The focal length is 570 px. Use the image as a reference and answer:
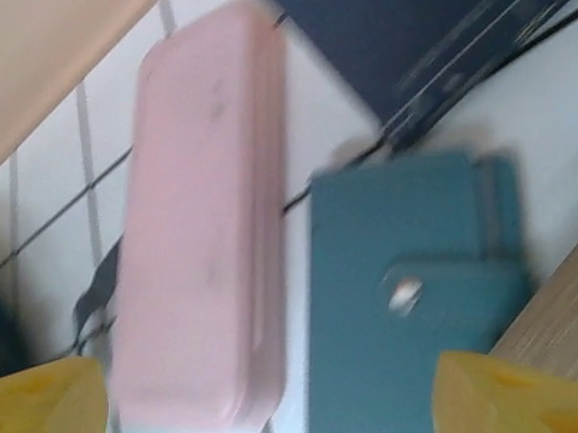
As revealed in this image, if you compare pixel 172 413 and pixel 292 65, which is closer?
pixel 172 413

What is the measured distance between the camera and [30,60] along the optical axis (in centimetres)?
42.7

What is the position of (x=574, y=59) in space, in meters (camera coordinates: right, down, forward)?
(0.100, -0.055, 0.199)

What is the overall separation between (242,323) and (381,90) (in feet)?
0.360

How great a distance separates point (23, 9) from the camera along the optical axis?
0.388 m

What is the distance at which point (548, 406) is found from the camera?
7.4 centimetres

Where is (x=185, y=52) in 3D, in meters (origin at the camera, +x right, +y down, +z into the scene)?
(-0.056, -0.089, 0.298)

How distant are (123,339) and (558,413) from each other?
0.756 ft

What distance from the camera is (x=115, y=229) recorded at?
0.346 metres

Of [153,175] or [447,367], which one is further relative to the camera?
[153,175]

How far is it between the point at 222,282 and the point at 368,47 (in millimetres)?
116

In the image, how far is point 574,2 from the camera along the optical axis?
0.203m

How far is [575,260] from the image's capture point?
0.153 m

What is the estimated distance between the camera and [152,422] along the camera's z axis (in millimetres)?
246

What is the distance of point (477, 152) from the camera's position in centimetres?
21.3

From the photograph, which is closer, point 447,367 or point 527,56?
point 447,367

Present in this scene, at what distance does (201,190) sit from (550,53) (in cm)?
15.4

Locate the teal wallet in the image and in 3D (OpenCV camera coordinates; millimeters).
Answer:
(414, 299), at (42, 28, 197)
